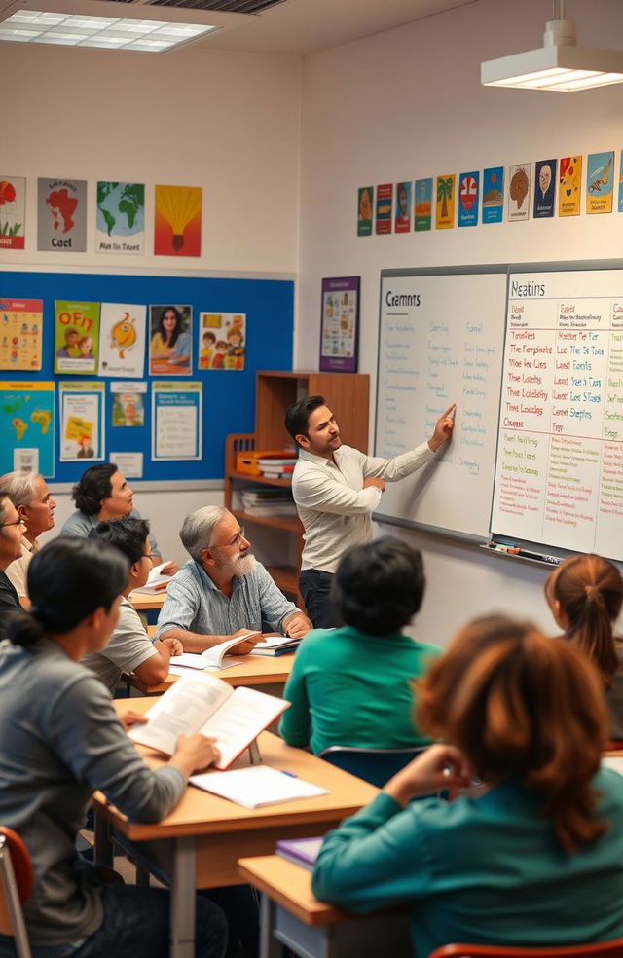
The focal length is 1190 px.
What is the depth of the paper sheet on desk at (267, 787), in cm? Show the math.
Edges: (190, 780), (327, 791)
Physical size ≈ 30.1 cm
Size in pixels = sqrt((327 - 190)^2 + (791 - 780)^2) = 137 px
Distance = focal length * physical size / size in pixels = 1190 * 30.1 / 137 = 261.5 cm
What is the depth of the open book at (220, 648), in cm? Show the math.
Edges: (170, 662), (260, 635)
Physical size ≈ 29.9 cm
Size in pixels = sqrt((260 - 170)^2 + (662 - 635)^2) = 94 px
Distance = focal length * physical size / size in pixels = 1190 * 29.9 / 94 = 378.5 cm
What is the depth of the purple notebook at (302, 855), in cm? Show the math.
Edges: (276, 849), (320, 849)
Physical size ≈ 8.1 cm
Size in pixels = 320 - 276 = 44 px
Distance = focal length * physical size / size in pixels = 1190 * 8.1 / 44 = 219.1 cm
